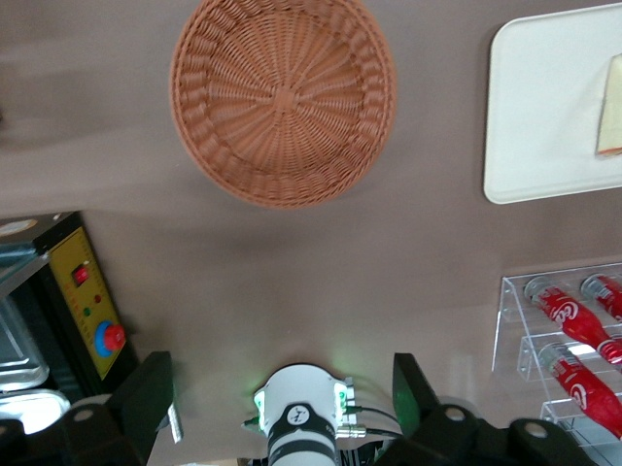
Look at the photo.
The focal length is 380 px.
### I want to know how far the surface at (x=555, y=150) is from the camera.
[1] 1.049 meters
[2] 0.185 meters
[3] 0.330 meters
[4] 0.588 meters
[4] 0.588 meters

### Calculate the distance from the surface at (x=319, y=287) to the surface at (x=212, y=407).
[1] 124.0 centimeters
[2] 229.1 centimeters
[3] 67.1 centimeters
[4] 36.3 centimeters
[4] 36.3 centimeters

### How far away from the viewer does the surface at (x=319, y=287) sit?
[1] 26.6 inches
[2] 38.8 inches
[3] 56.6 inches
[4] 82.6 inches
[1] 26.6 inches

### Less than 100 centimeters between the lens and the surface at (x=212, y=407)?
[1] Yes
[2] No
[1] Yes

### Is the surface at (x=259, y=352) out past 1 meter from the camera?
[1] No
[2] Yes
[1] No

